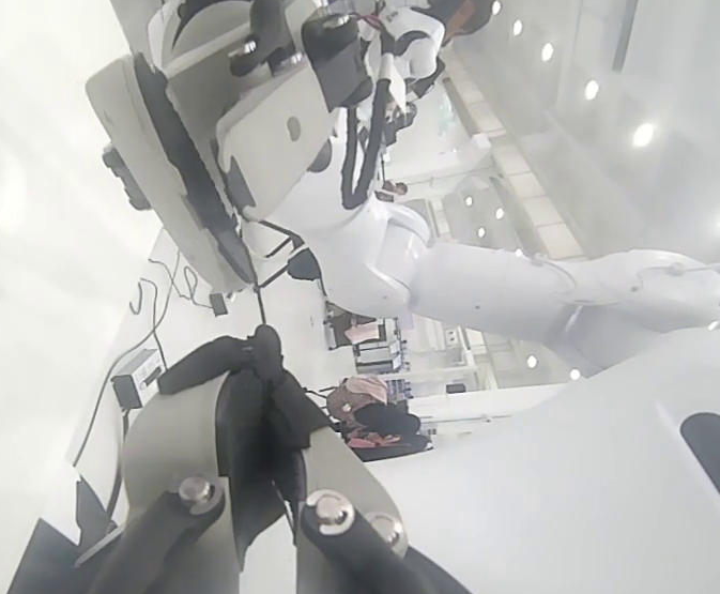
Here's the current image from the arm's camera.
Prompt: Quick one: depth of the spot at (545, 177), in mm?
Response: Close to 6178 millimeters.

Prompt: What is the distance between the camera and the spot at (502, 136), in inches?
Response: Looks like 256.1 inches.

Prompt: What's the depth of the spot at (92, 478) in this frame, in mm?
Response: The depth is 1262 millimeters.

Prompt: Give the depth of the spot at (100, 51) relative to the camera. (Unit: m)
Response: Estimated at 0.574 meters.

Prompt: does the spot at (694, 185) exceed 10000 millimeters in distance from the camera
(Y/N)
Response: N

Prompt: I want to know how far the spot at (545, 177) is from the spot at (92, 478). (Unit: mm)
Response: Close to 5916 millimeters.

